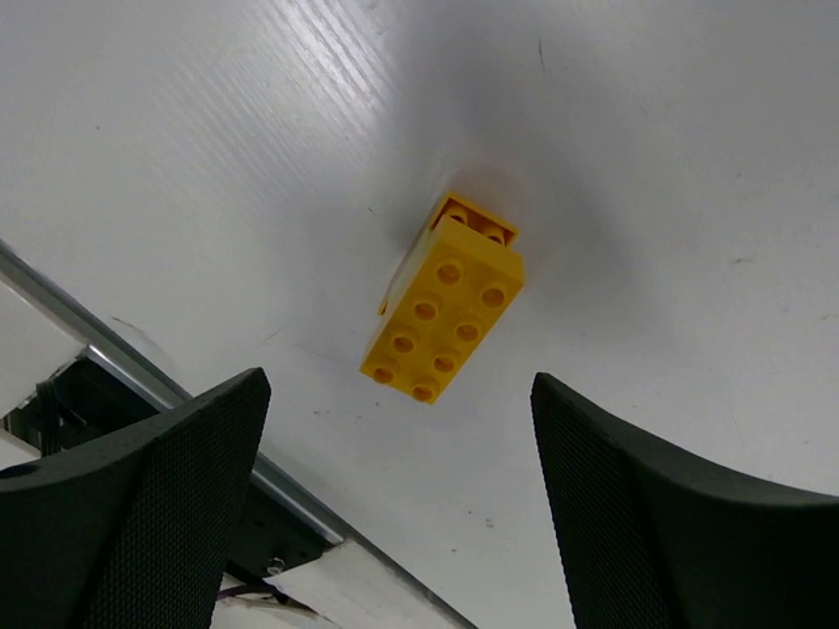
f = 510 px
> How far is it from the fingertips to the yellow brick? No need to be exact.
Looks like 0.03m.
